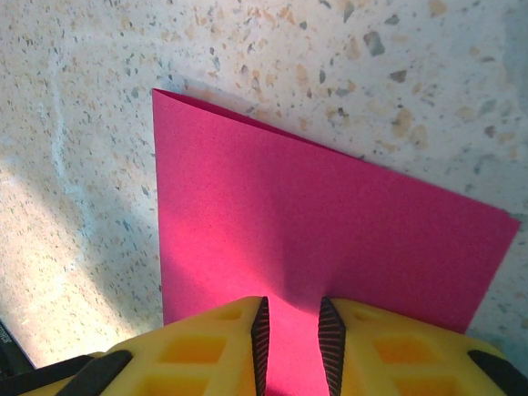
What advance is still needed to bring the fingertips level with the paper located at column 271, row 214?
1.0 cm

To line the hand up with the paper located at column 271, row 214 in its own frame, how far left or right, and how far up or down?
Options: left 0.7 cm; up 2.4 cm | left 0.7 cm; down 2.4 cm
left 0.7 cm; up 2.4 cm

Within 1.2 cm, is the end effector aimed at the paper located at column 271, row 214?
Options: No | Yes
No

